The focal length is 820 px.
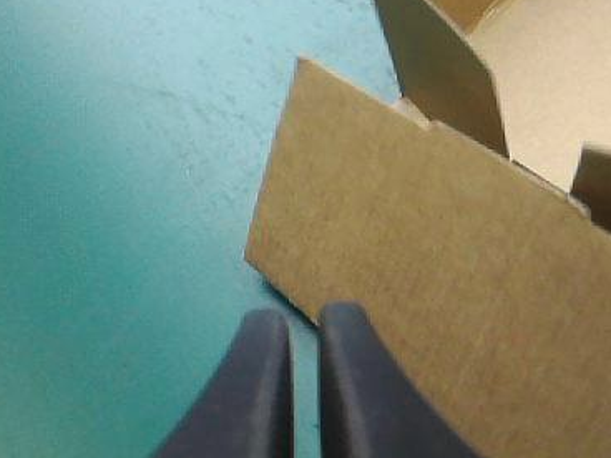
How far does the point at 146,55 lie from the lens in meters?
0.46

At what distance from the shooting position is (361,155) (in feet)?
0.96

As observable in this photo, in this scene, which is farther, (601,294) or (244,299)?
(244,299)

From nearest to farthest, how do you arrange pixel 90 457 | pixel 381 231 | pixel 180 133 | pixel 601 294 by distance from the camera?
1. pixel 601 294
2. pixel 381 231
3. pixel 90 457
4. pixel 180 133

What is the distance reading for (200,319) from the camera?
0.37 m

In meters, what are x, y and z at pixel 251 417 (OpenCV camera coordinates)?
(-0.006, 0.020, 0.088)

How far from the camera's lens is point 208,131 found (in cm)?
42.2

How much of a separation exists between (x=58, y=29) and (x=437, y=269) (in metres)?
0.31

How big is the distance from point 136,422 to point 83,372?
0.122 feet

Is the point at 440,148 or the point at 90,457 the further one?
the point at 90,457

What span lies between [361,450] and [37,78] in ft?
1.43

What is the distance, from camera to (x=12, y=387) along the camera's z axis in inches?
15.06

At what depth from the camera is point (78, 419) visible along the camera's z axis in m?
0.37

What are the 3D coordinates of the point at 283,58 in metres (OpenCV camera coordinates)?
(-0.012, -0.091, 0.431)

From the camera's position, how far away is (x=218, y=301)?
37.5cm

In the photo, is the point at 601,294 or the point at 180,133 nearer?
the point at 601,294

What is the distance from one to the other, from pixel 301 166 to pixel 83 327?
143 millimetres

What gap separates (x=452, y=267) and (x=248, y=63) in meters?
0.20

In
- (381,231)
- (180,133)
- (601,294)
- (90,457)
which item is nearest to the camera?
(601,294)

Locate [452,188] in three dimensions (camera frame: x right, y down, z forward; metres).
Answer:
(0.048, -0.014, 0.271)

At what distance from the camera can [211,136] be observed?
0.42 metres

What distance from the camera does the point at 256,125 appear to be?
0.42 metres

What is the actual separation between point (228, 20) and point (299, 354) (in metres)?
0.20
